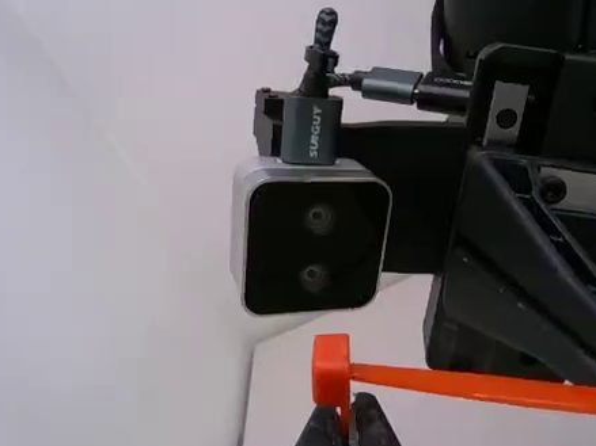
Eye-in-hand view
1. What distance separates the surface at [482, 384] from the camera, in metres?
Looks like 0.086 m.
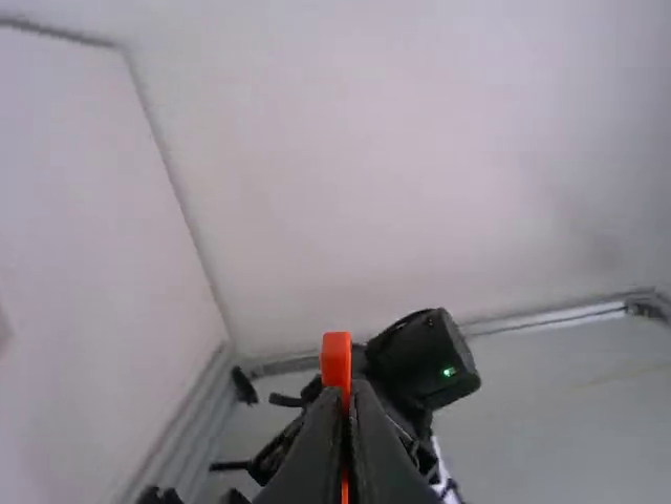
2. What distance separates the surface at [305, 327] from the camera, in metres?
Looks like 1.033 m.
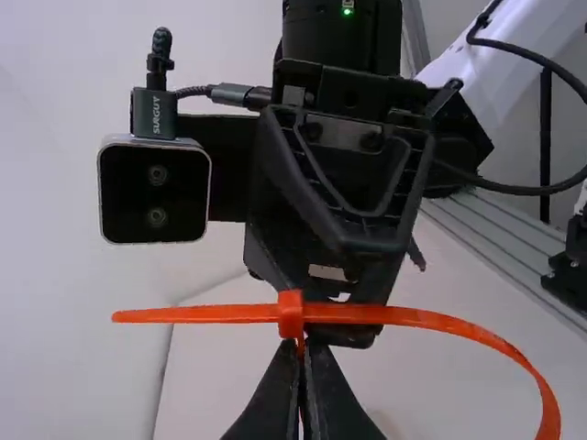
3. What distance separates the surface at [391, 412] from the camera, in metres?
Looks like 0.497 m.
